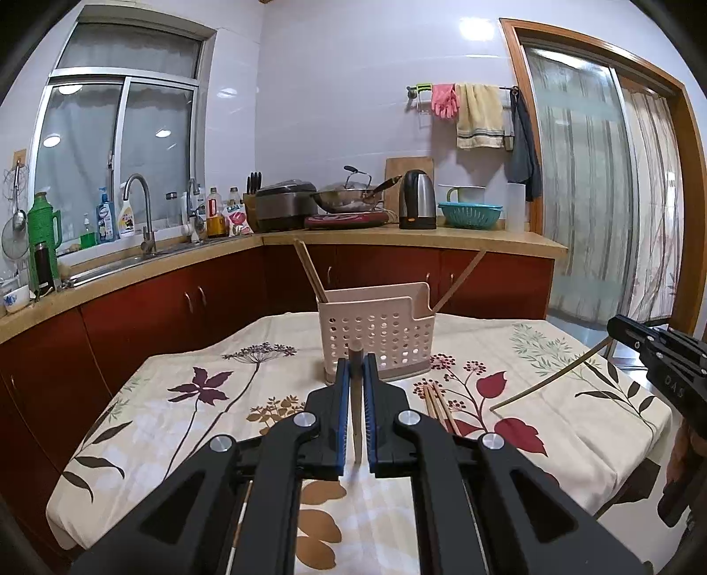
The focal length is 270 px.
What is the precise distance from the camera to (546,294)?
0.705 m

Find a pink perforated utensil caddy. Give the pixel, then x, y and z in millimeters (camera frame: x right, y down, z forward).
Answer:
(376,340), at (32, 66, 410)

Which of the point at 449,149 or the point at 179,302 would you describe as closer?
the point at 179,302

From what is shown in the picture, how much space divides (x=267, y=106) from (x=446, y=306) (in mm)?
1761

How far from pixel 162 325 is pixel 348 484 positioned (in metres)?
0.748

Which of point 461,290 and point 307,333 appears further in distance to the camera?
point 461,290

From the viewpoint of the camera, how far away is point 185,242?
122.7cm

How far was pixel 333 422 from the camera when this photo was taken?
0.076 m

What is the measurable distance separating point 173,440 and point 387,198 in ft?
4.374

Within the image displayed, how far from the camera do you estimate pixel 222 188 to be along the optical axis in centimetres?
128.3

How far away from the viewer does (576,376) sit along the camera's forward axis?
369 millimetres

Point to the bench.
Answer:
(133, 420)

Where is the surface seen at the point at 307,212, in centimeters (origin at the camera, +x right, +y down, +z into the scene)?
(-22.8, -40.7, 123.4)

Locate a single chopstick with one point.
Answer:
[356, 407]

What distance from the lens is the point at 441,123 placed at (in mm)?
1131

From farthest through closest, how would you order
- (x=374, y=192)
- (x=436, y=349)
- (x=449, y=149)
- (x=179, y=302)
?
(x=449, y=149) → (x=374, y=192) → (x=179, y=302) → (x=436, y=349)

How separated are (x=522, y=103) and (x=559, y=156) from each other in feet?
1.575

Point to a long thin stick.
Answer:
[525,392]

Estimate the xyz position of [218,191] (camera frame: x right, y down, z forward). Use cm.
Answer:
(-74.8, -57.7, 126.1)

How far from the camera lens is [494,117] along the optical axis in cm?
94.7

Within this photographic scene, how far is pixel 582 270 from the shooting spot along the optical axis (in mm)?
1222
